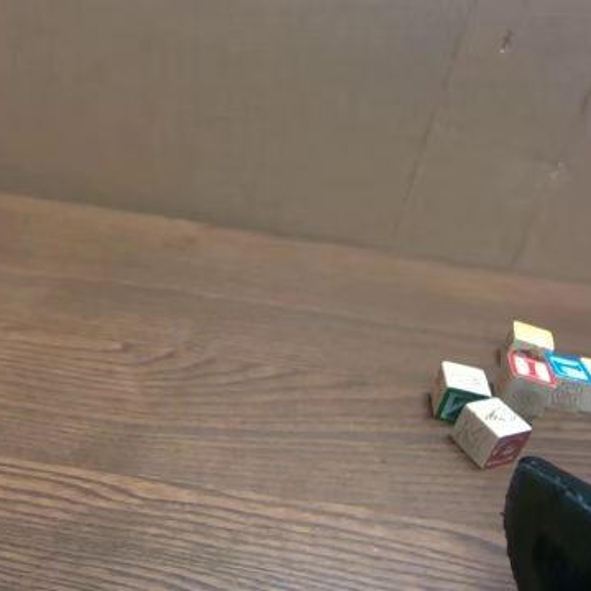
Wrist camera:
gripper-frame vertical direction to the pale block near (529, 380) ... down
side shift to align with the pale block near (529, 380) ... 0.224 meters to the right
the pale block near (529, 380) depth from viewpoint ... 0.382 meters
